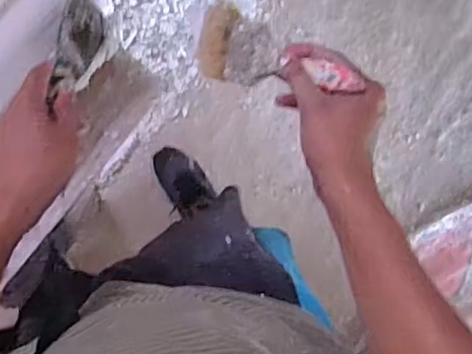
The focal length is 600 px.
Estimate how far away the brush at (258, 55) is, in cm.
56.5
